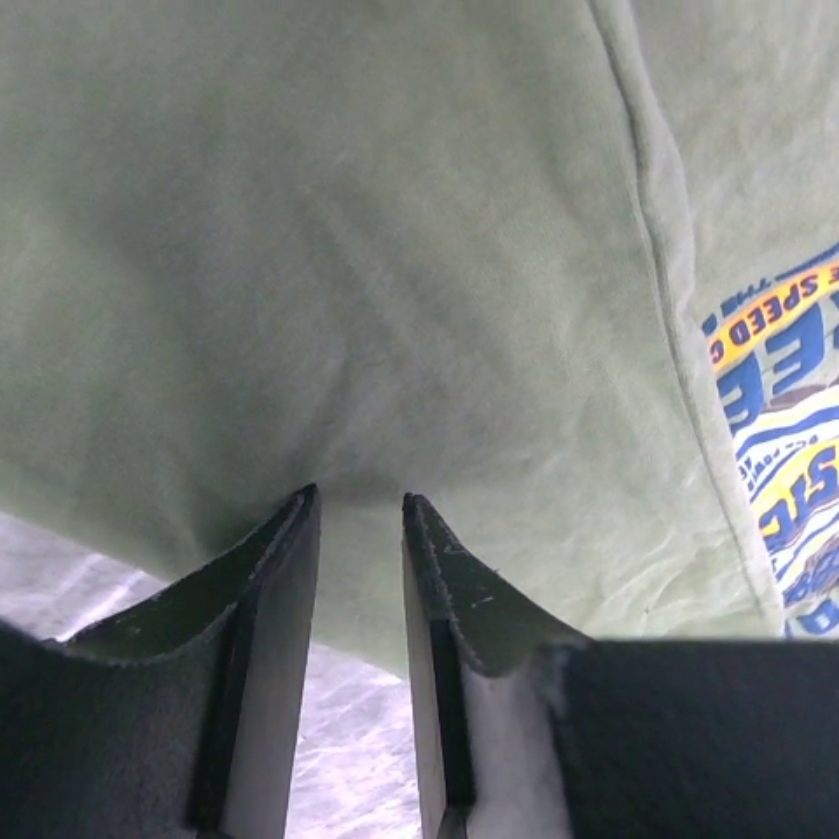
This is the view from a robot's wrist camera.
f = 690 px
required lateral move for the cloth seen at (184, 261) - left
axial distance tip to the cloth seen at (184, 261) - 0.008m
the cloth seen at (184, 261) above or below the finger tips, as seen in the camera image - above
